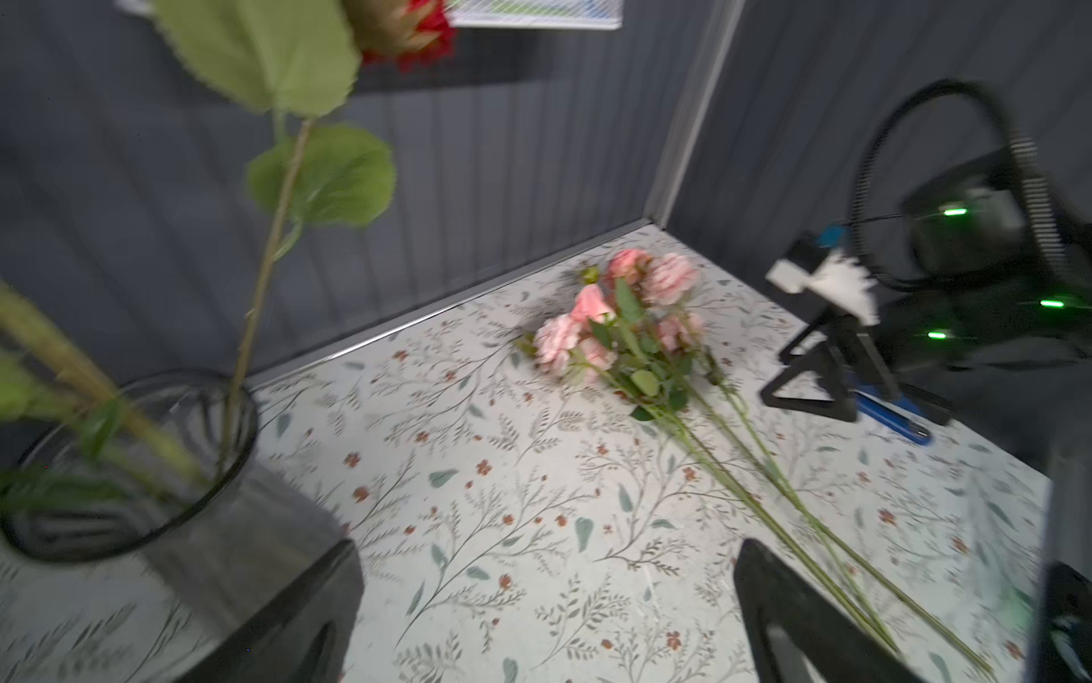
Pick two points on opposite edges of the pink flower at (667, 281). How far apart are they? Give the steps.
Real size ≈ 5.7 cm
Opposite edges: (651, 265), (682, 296)
Apparent size = √((682 - 651)² + (296 - 265)²) = 44 px
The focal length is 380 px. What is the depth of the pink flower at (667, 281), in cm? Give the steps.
Distance = focal length · real size / apparent size = 380 · 5.7 / 44 = 49.2 cm
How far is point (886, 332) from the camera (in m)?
0.326
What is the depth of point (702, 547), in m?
0.403
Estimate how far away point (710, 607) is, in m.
0.367
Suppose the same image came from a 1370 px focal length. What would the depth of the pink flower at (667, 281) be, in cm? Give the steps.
Distance = focal length · real size / apparent size = 1370 · 5.7 / 44 = 177.5 cm
